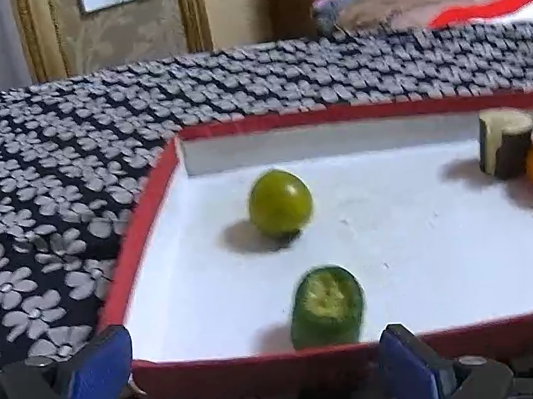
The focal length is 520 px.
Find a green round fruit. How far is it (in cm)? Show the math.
Pixel: (279, 196)
Opposite edges: (250, 190), (308, 219)
Size in the image = √((308 - 250)² + (219 - 190)²) = 65 px
True size ≈ 3.4 cm
Depth = focal length · true size / size in the image = 520 · 3.4 / 65 = 27.2 cm
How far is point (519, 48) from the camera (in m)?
0.522
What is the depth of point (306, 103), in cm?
44.3
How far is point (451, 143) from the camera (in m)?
0.337
